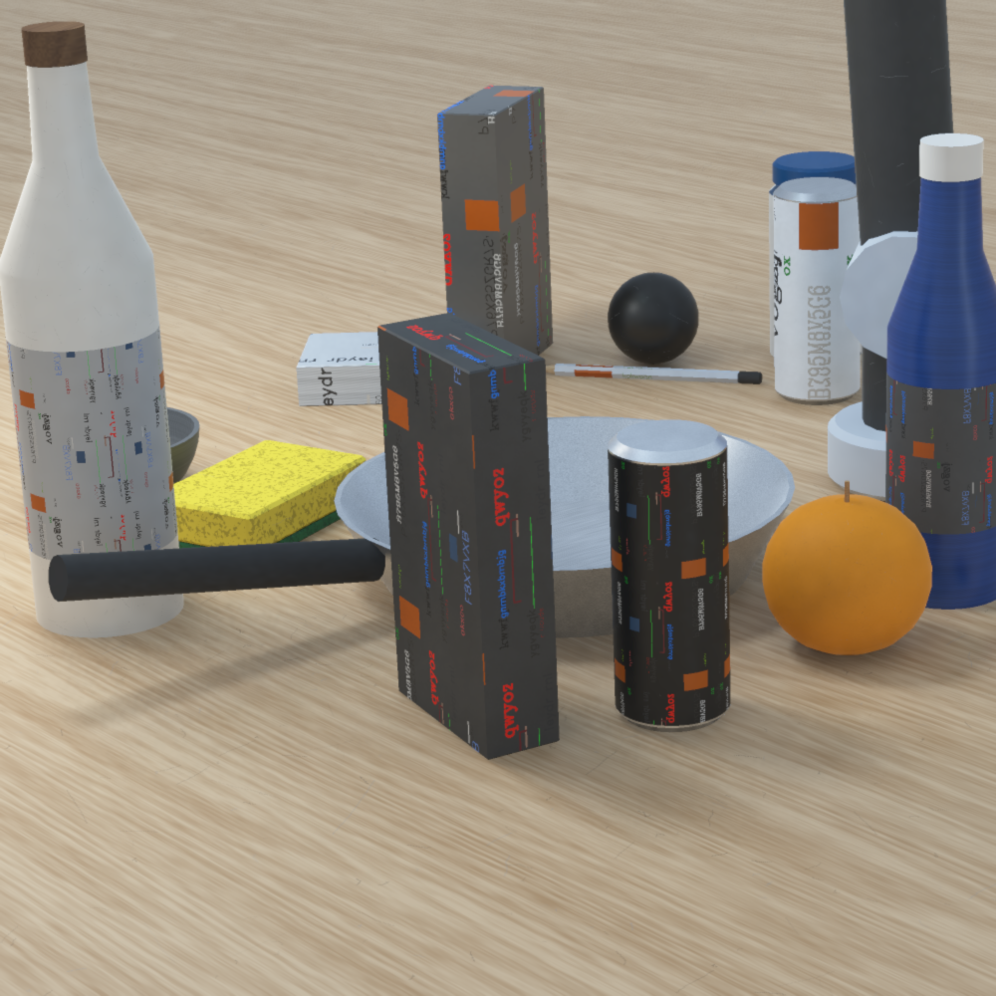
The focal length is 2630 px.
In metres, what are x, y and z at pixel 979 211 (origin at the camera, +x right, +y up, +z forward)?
(0.232, 0.138, 1.265)

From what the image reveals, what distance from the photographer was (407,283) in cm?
195.1

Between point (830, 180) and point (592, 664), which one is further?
point (830, 180)

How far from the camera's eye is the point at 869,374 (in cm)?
146.8

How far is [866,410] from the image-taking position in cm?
147.7

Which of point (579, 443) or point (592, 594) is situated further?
point (579, 443)

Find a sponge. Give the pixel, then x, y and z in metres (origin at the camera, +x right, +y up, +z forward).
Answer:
[262, 496], at (-0.128, 0.001, 1.426)

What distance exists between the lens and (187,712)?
1.231 meters

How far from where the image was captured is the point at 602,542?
1.409 meters

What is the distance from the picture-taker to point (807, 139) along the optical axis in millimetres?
2366

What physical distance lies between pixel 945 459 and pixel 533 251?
50.8 cm

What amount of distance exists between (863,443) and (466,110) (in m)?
0.370

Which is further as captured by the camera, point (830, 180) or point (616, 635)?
point (830, 180)

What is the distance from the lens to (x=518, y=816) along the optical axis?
3.657 ft

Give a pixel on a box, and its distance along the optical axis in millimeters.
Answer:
(497, 213), 1664 millimeters

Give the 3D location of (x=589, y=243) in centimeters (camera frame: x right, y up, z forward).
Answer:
(7.1, 19.8, 204.1)

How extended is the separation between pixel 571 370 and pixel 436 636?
1.778ft

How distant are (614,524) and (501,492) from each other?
0.209ft

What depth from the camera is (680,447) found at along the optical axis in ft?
3.762
